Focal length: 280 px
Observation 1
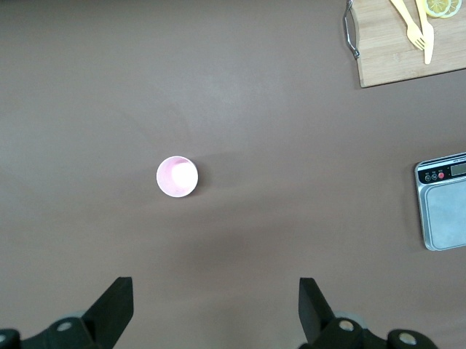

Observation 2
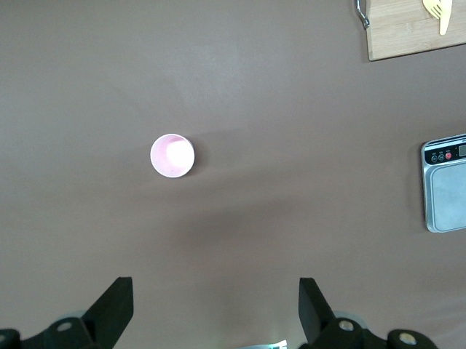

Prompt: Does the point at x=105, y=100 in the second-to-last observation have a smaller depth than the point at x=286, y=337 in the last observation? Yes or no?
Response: yes

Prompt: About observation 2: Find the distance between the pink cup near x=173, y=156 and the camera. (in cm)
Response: 56.4

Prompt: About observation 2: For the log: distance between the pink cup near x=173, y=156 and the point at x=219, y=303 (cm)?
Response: 35.1

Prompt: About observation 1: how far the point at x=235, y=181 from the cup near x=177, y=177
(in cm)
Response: 12.2

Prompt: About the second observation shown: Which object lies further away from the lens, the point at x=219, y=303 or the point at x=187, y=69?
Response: point at x=219, y=303

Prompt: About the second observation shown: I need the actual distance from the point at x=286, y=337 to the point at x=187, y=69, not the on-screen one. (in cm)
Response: 63.9

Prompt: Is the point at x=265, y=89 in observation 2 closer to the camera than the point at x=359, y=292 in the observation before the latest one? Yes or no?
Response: yes

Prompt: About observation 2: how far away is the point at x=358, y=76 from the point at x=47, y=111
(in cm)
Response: 61.1

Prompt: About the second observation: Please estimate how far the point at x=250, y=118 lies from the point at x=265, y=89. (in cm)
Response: 6.2

